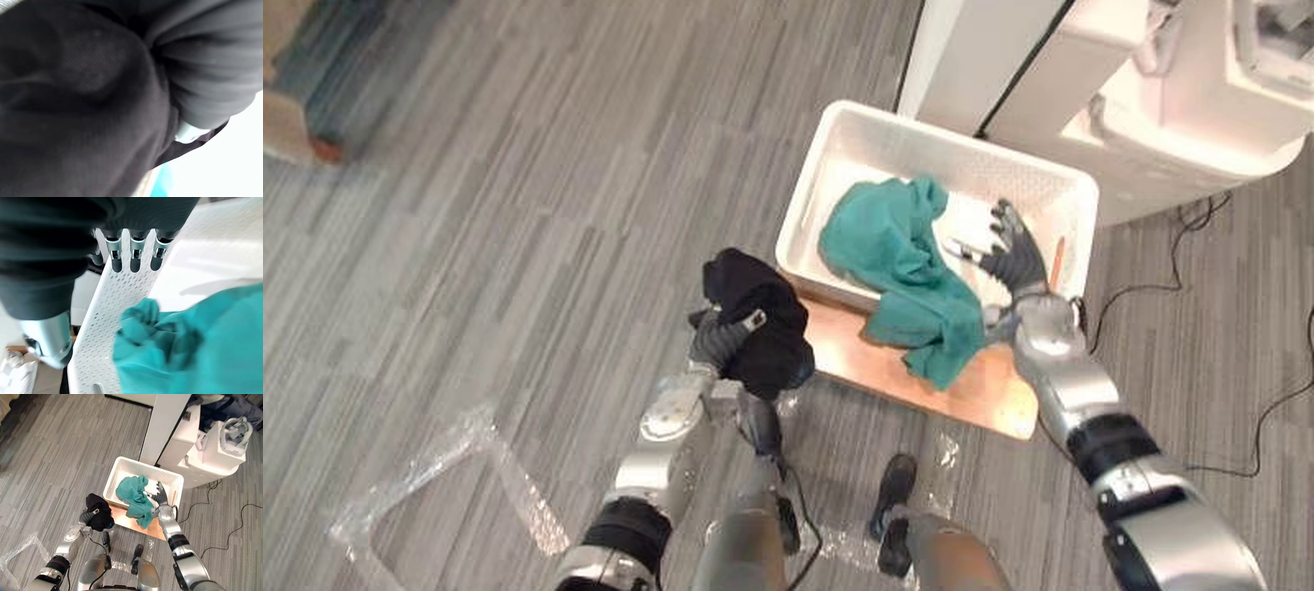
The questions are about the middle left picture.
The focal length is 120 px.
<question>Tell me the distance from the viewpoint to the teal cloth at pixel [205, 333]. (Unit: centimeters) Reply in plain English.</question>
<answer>The teal cloth at pixel [205, 333] sits 13.7 centimeters from the camera.</answer>
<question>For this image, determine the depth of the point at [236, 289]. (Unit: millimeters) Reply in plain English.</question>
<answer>From where the picture was taken, the point at [236, 289] is about 139 millimeters away.</answer>
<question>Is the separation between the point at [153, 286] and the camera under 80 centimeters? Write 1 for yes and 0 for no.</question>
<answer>1</answer>
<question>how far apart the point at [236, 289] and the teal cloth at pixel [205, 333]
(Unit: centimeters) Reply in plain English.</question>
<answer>The distance from the point at [236, 289] to the teal cloth at pixel [205, 333] is 6.1 centimeters.</answer>
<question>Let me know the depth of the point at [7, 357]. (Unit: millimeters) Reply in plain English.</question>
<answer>The distance between the lens and the point at [7, 357] is 1110 millimeters.</answer>
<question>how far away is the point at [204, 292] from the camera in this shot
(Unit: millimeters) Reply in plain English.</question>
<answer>The depth of the point at [204, 292] is 224 millimeters.</answer>
